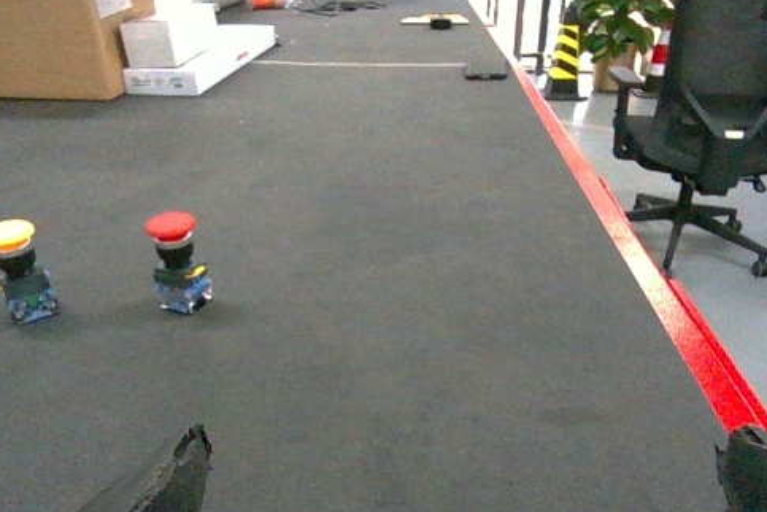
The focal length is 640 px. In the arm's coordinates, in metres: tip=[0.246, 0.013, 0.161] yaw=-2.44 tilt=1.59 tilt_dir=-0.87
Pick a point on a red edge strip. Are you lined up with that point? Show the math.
Red edge strip: at (736, 406)
Spot straight below the gripper: below the picture
Offset right in the picture ≈ 0.222 m
Offset up in the picture ≈ 0.281 m
Picture right, in the arm's axes = (cos(yaw), sin(yaw)) = (cos(-2.44), sin(-2.44)) = (-0.764, -0.645)
Picture up, in the arm's axes = (-sin(yaw), cos(yaw)) = (0.645, -0.764)
Move = offset right × picture right + offset up × picture up = 0.222 × (-0.764, -0.645) + 0.281 × (0.645, -0.764) = (0.012, -0.358) m
Target = tip + move = (0.246, 0.013) + (0.012, -0.358) = (0.258, -0.345) m
Distance to move = √(0.012² + (-0.358)²) = 0.358 m
Lined up (within 0.02 m)? 0.358 ≥ 0.02, so no
